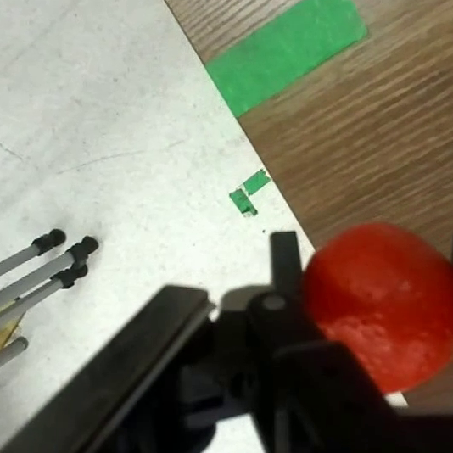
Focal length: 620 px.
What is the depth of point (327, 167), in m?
0.23
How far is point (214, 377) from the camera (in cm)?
11.4
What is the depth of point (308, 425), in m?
0.09
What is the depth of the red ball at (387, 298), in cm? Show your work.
Real size ≈ 4.2 cm
Endpoints: (331, 241), (449, 361)
Size in pixels = √((449 − 331)² + (361 − 241)²) = 168 px
Distance from the camera = focal length × real size ÷ size in pixels = 620 × 4.2 ÷ 168 = 15.5 cm
